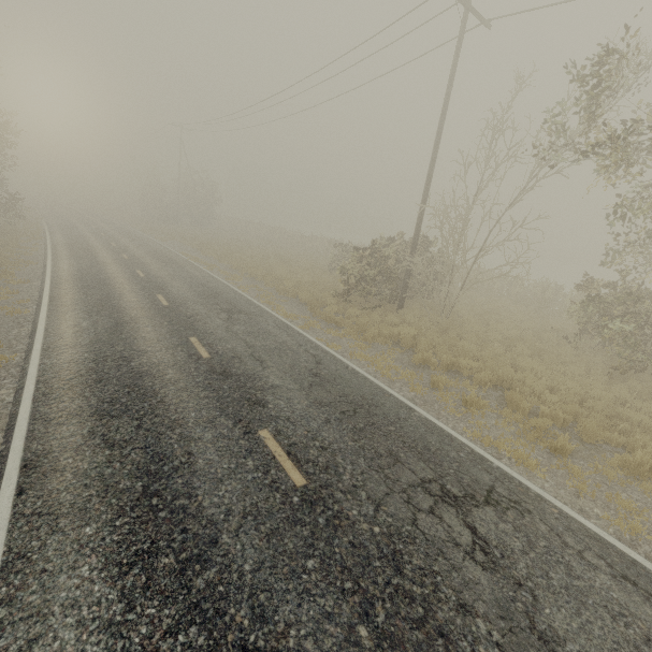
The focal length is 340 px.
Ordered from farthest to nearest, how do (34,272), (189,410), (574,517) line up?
(34,272)
(189,410)
(574,517)

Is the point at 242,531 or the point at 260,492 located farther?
the point at 260,492

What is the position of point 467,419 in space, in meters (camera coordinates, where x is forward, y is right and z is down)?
(8.11, 3.34, 2.21)

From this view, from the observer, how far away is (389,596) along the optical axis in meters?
3.86

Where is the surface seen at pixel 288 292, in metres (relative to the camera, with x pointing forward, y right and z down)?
(17.14, -1.88, -1.66)

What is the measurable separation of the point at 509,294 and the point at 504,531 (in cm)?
1922

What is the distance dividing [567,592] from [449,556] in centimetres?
140

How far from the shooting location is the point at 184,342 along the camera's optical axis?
985 centimetres

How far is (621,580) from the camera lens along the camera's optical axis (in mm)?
4443

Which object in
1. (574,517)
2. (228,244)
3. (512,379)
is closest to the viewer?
(574,517)

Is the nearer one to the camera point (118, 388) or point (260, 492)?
point (260, 492)

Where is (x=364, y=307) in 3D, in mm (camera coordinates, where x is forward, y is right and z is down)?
(15500, 1734, -826)

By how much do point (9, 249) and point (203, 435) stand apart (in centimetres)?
2210

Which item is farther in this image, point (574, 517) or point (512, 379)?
point (512, 379)

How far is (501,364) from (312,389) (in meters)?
6.23

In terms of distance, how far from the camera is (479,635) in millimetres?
3602

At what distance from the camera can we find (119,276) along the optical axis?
16.1 metres

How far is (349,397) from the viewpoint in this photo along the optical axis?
315 inches

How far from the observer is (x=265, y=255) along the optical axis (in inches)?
1059

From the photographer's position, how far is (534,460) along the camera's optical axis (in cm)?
661

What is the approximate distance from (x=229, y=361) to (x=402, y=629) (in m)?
6.75

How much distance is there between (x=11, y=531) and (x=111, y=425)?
208 cm
